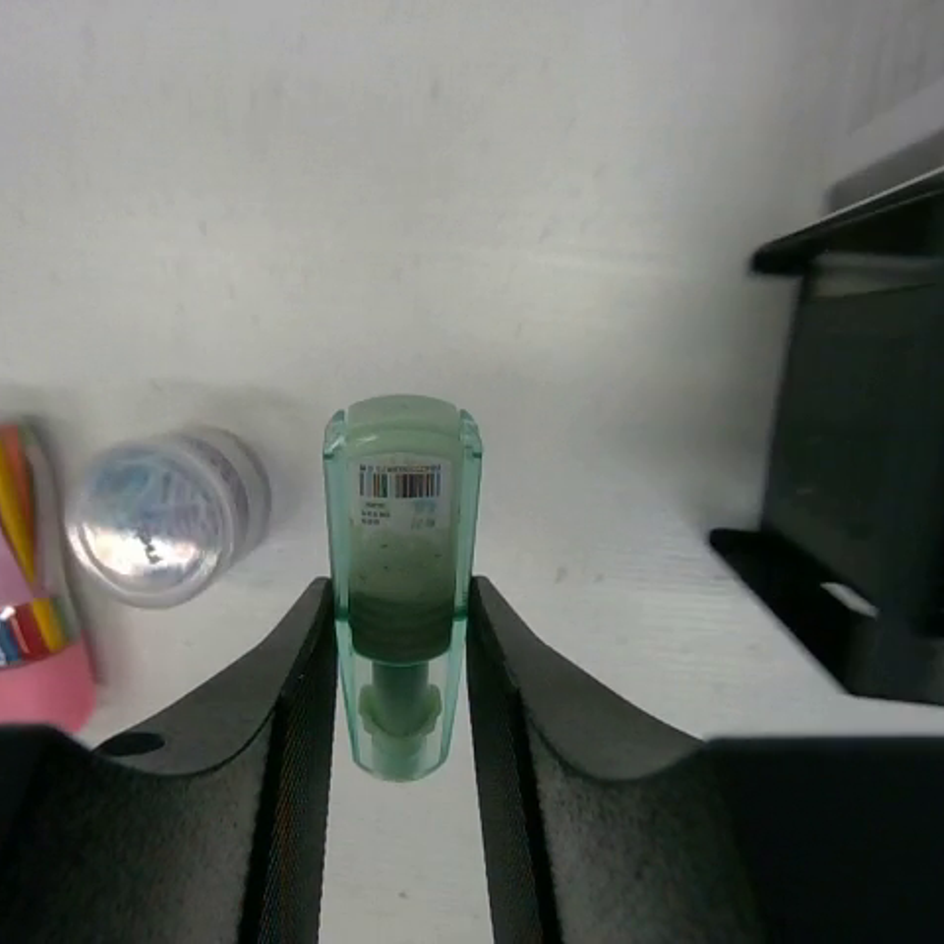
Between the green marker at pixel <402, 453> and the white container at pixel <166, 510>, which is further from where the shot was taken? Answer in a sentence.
Comparing the white container at pixel <166, 510> with the green marker at pixel <402, 453>, the object at greater depth is the white container.
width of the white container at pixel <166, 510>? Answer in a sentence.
In reality, the white container at pixel <166, 510> is 7.1 centimetres wide.
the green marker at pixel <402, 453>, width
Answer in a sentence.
For the green marker at pixel <402, 453>, the width is 2.4 centimetres.
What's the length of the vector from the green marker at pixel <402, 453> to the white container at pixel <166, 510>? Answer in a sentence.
In the real scene, the green marker at pixel <402, 453> and the white container at pixel <166, 510> are separated by 16.2 centimetres, point to point.
